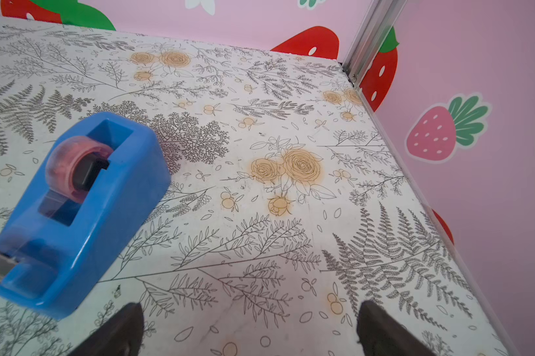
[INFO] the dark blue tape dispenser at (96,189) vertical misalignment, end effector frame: up: 3.1 centimetres
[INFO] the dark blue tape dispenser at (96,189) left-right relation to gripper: left
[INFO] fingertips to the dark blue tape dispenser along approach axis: 5.3 centimetres
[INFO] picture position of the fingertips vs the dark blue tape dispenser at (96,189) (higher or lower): lower
